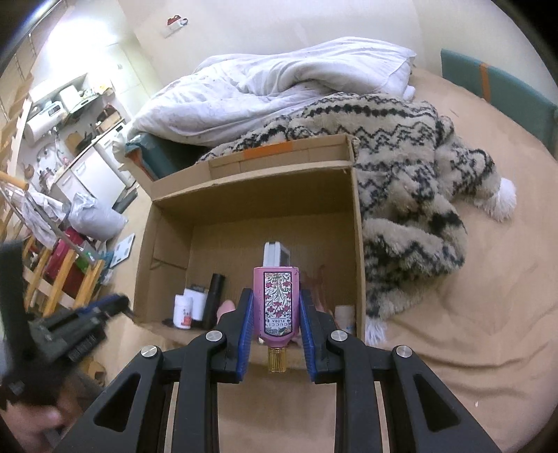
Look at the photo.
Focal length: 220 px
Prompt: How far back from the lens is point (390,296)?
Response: 22.3 cm

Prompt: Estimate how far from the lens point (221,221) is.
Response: 34.5 cm

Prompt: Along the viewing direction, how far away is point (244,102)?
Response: 53.2 cm

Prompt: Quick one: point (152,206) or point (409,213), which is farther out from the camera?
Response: Point (152,206)

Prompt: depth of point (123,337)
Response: 32.7 cm

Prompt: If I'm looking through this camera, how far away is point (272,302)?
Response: 11.1 cm

